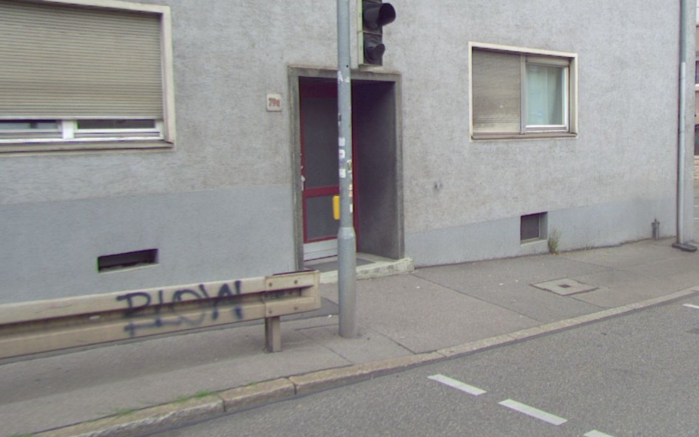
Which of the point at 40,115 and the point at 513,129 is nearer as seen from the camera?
the point at 40,115

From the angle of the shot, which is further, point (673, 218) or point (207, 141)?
point (673, 218)

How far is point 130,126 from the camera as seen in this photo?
635 cm

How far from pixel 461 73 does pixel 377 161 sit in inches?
67.5

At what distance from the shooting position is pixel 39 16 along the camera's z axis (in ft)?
18.9

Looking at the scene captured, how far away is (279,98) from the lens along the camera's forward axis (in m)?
7.00

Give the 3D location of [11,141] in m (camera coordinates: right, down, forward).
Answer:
(-2.86, -0.64, 5.71)

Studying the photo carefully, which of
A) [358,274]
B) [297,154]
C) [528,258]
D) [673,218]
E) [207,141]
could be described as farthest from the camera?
[528,258]

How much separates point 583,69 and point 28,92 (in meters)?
8.12

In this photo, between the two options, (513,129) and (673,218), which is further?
(513,129)

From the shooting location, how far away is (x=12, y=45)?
5655 mm

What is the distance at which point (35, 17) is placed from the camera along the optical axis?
570 cm

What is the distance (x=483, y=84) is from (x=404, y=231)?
2537mm

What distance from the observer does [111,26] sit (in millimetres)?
6094

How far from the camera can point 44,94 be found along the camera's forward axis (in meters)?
5.81

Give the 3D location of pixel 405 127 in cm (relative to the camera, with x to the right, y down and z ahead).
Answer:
(73, -112, 804)

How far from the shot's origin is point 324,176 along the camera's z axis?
8.40m

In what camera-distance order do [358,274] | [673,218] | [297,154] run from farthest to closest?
1. [673,218]
2. [358,274]
3. [297,154]

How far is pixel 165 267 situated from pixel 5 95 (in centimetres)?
202

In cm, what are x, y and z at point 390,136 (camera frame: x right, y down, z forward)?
(54, -101, 803)

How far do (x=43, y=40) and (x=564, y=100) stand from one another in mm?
7690

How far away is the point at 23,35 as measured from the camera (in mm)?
5697

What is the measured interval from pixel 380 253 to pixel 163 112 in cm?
330
